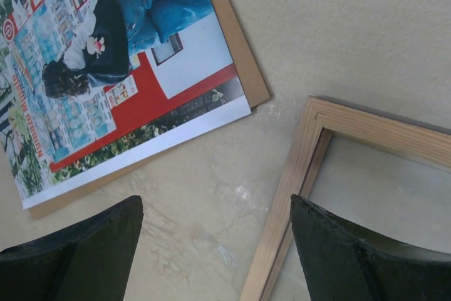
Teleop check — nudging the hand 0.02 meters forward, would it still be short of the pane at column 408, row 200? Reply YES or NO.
NO
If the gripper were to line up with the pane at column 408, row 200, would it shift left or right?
Right
